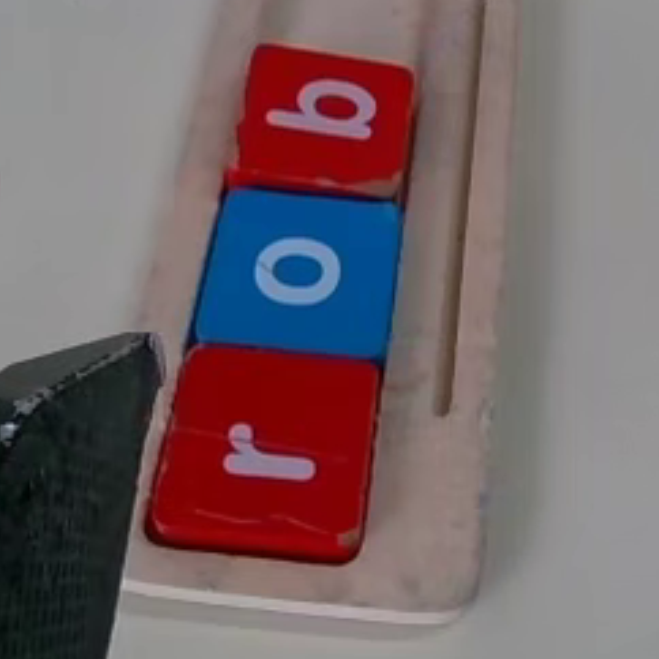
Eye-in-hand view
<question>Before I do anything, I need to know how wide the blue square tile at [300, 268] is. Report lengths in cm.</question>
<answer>about 3.1cm</answer>
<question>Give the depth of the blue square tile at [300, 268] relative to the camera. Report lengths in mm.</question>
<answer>about 178mm</answer>
